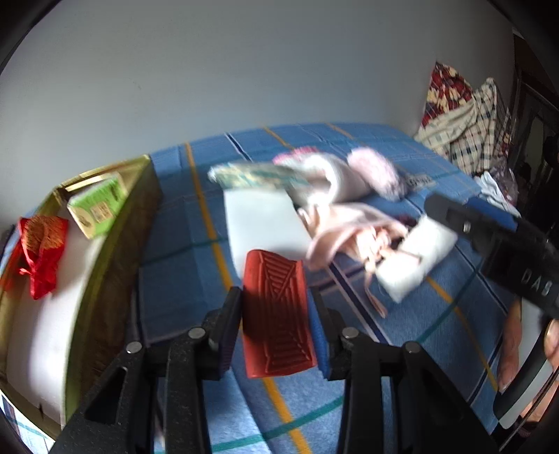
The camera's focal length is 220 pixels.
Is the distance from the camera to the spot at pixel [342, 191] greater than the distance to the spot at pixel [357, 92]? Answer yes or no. no
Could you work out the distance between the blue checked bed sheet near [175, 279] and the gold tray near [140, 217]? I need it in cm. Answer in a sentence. The direct distance between the blue checked bed sheet near [175, 279] and the gold tray near [140, 217] works out to 7.3 centimeters.
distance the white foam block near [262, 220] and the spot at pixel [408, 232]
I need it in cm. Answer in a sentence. Measured point to point, the white foam block near [262, 220] and the spot at pixel [408, 232] are 11.7 centimeters apart.
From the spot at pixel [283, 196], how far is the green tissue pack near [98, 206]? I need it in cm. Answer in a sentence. The distance from the spot at pixel [283, 196] to the green tissue pack near [98, 206] is 19.0 centimeters.
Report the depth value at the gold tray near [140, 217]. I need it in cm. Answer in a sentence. In camera coordinates, the gold tray near [140, 217] has a depth of 17.2 centimeters.
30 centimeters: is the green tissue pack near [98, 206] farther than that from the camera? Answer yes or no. no
